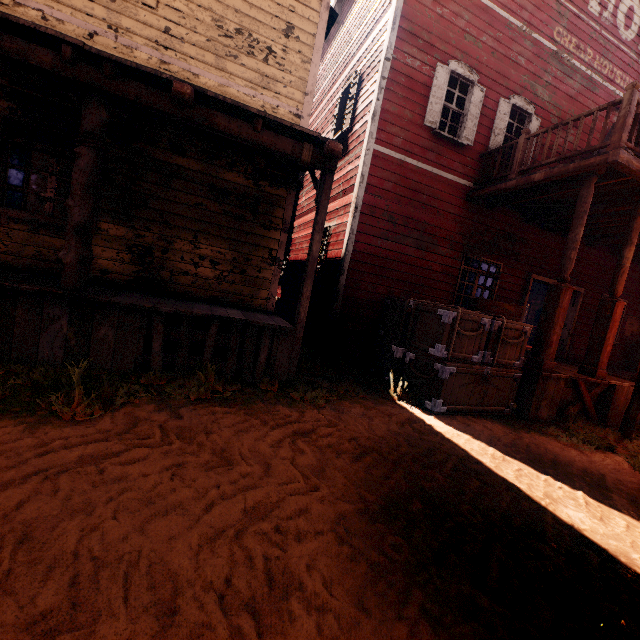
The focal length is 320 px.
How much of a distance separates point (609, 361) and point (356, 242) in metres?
10.7

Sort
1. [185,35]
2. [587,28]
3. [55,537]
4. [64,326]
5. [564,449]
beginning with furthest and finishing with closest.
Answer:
[587,28] → [185,35] → [564,449] → [64,326] → [55,537]

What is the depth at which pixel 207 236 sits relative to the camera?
6207mm

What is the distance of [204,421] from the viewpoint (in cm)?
353

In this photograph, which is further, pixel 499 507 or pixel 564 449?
pixel 564 449

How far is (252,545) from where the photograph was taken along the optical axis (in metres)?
2.00

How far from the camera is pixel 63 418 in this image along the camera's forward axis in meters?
3.02

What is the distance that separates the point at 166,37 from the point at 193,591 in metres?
7.62

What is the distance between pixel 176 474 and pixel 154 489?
0.80ft

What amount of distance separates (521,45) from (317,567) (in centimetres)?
1155

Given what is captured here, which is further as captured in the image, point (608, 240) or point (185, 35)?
point (608, 240)

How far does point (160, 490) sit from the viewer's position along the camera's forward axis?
234cm

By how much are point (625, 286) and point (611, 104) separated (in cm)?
808

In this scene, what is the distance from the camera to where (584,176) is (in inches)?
246

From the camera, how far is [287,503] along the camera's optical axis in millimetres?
2443

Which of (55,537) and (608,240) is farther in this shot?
(608,240)

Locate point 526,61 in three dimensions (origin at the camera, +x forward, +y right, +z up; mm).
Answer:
(8172, 5273, 6601)

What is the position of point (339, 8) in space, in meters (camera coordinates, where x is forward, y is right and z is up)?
(10.70, 0.65, 10.41)

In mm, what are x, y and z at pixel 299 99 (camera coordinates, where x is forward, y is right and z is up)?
(6375, -408, 4393)

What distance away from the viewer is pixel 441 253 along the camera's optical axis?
820 centimetres

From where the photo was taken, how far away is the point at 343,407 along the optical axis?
189 inches

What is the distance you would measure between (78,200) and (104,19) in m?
3.65

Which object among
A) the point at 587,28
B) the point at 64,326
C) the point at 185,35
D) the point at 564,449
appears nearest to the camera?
the point at 64,326
